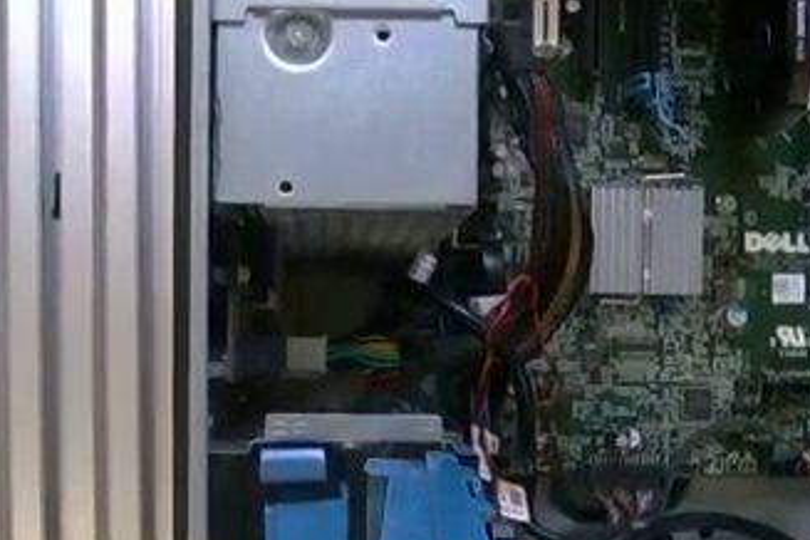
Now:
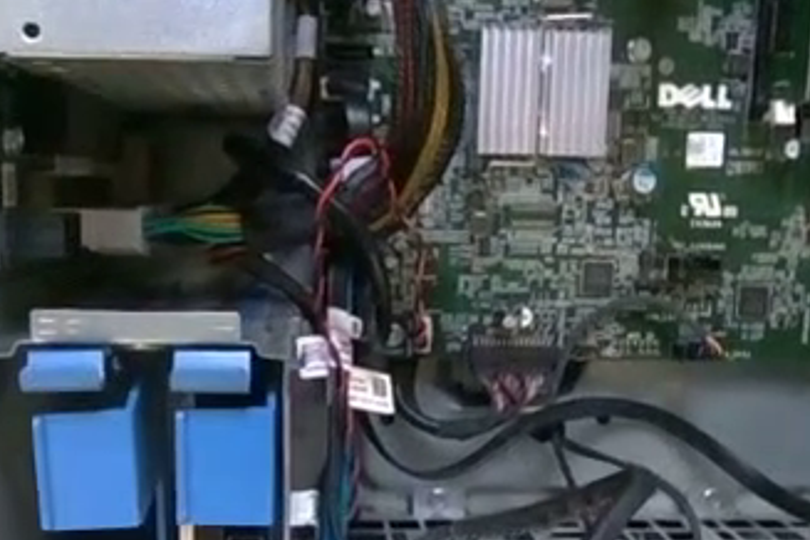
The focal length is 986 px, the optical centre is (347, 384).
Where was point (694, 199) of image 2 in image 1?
[781, 331]
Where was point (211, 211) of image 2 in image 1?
[375, 341]
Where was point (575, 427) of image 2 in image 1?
[683, 539]
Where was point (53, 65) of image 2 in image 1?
[289, 214]
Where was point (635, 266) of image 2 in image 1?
[731, 391]
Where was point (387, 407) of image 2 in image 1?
[523, 516]
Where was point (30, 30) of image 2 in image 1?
[285, 187]
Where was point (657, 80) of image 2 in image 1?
[743, 229]
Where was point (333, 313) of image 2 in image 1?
[475, 430]
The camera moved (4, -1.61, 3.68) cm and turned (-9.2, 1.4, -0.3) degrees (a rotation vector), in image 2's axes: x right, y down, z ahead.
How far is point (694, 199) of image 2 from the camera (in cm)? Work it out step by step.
In image 1: (781, 331)
Lens distortion: small
With the camera's turn undone = (781, 331) rotated by (9.2, -1.4, 0.3) degrees = (762, 173)
Shift in x = 762 - 694 = 68 px
Pixels from centre = 762 - 347 = 415 px
Depth = (focal length * move right - pixels from centre * move ahead) / shift = (986 * 4 - 415 * 3.68) / 68 = (3944 - 1527.2) / 68 = 2416.8 / 68 = 35.5 cm
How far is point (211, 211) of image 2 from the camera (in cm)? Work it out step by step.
In image 1: (375, 341)
Lens distortion: small
With the camera's turn undone = (375, 341) rotated by (9.2, -1.4, 0.3) degrees = (352, 180)
Shift in x = 352 - 211 = 141 px
Pixels from centre = 352 - 347 = 5 px
Depth = (focal length * move right - pixels from centre * move ahead) / shift = (986 * 4 - 5 * 3.68) / 141 = (3944 - 18.4) / 141 = 3925.6 / 141 = 27.8 cm
